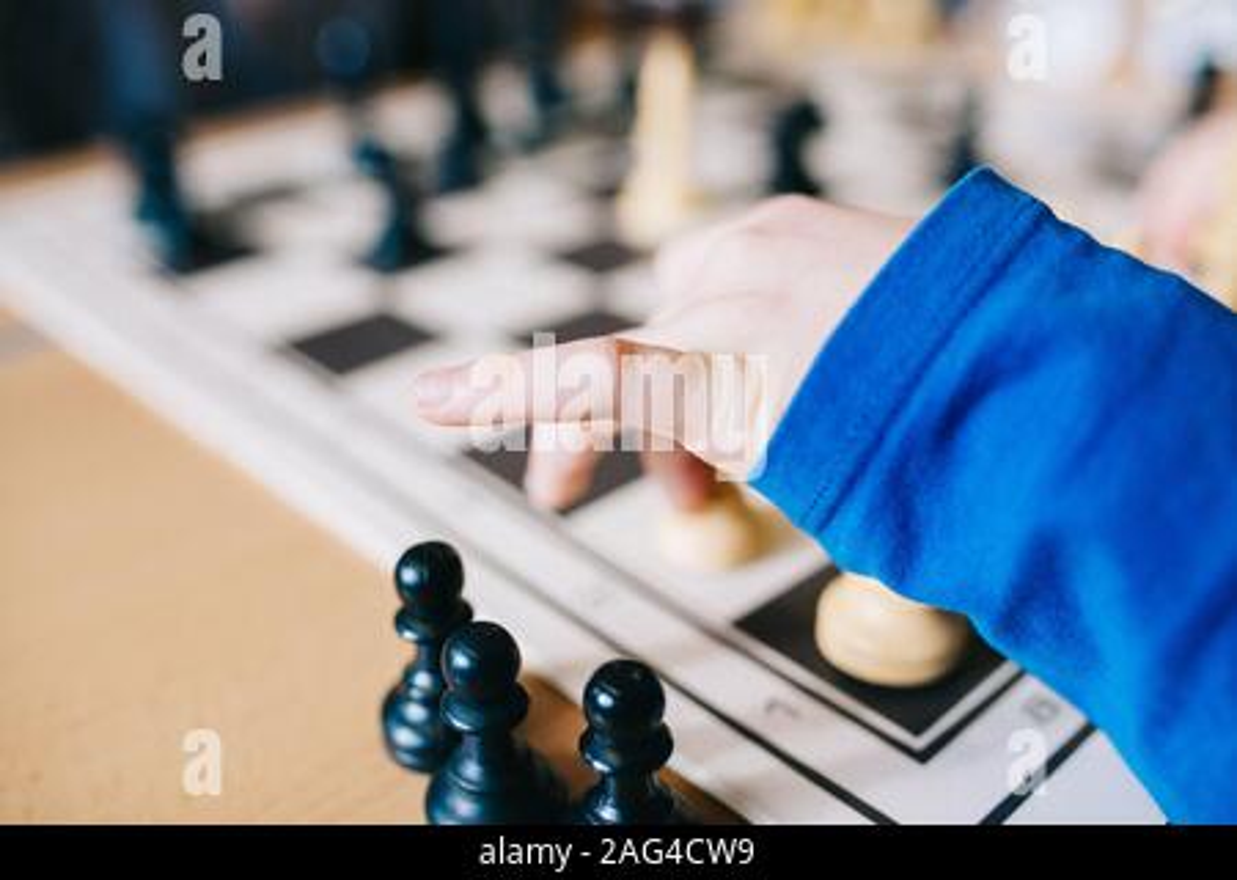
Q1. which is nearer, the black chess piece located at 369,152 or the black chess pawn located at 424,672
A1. The black chess pawn, I think.

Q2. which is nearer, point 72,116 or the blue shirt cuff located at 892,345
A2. The blue shirt cuff located at 892,345, I think.

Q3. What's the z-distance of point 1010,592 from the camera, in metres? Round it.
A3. About 0.35 metres.

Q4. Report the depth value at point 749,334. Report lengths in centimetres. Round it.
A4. Depth: 38 centimetres.

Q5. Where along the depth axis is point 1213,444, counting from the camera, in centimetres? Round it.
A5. 33 centimetres from the camera.

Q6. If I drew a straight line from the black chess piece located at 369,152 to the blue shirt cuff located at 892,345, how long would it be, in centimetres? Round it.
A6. It comes to 34 centimetres.

